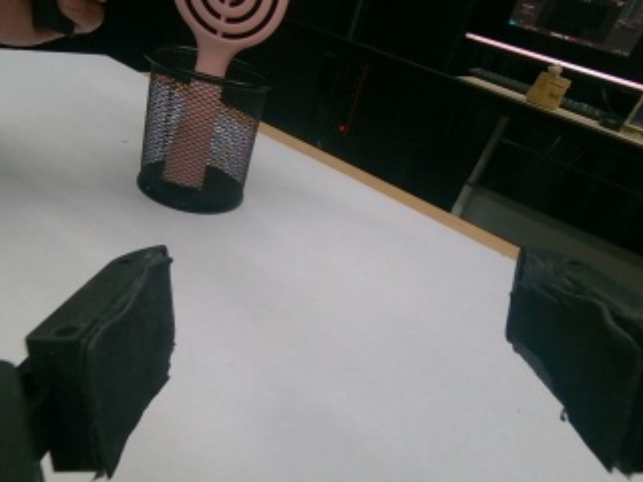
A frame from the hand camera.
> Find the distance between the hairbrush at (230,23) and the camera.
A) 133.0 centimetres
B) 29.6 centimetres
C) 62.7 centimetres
B
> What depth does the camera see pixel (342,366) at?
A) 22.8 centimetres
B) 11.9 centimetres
A
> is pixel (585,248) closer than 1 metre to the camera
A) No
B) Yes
A
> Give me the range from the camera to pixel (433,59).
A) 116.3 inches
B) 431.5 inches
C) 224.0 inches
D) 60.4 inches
D
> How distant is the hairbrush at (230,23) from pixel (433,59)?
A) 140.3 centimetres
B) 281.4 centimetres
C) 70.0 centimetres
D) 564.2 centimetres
A
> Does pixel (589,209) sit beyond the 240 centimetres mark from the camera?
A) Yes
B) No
B
